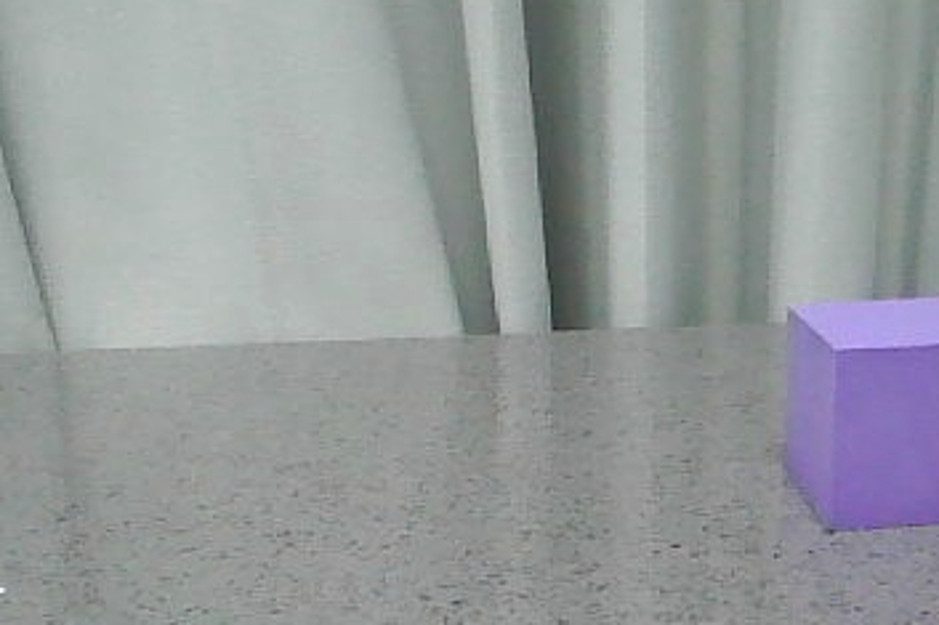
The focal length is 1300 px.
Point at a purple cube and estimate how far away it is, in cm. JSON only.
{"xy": [903, 386], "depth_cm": 39.7}
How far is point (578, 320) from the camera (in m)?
0.68
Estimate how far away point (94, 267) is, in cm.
63.4
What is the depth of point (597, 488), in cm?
45.2
